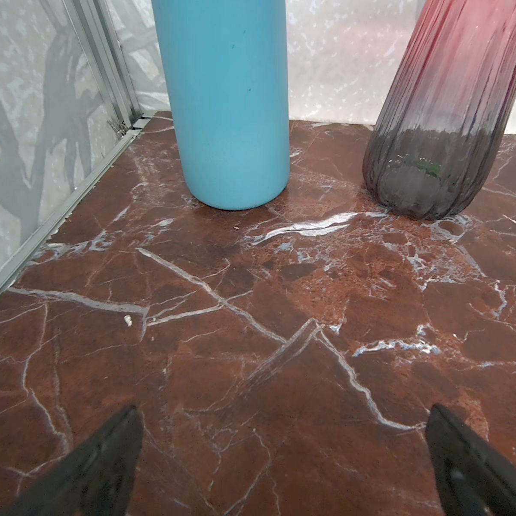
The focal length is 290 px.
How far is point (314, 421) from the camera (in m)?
0.157
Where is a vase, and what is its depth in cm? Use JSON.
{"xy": [443, 115], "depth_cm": 21.1}
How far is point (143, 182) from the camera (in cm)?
28.9
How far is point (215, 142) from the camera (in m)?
0.212
